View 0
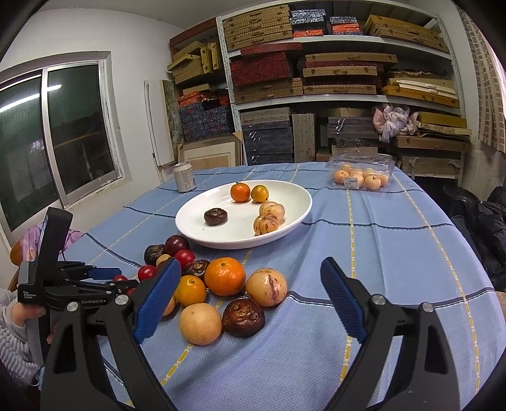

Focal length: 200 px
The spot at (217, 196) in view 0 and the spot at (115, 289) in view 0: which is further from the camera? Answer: It's the spot at (217, 196) in view 0.
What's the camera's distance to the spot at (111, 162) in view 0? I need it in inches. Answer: It's about 49.2 in away.
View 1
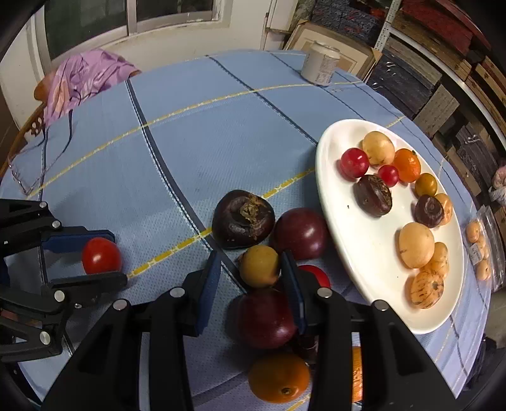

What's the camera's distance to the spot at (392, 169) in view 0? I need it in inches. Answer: 14.2 in.
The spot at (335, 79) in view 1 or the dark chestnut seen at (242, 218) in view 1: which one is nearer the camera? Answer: Closer: the dark chestnut seen at (242, 218) in view 1
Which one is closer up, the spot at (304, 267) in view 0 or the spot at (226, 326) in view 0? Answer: The spot at (226, 326) in view 0 is the nearer one.
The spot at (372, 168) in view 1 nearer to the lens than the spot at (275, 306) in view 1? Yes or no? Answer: No.
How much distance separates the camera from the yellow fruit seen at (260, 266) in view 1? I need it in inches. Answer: Roughly 4.6 in.
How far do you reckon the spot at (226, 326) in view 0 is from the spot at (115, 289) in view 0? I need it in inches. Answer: It's about 5.6 in.
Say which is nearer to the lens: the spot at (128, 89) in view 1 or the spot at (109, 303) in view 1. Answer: The spot at (109, 303) in view 1, it seems.
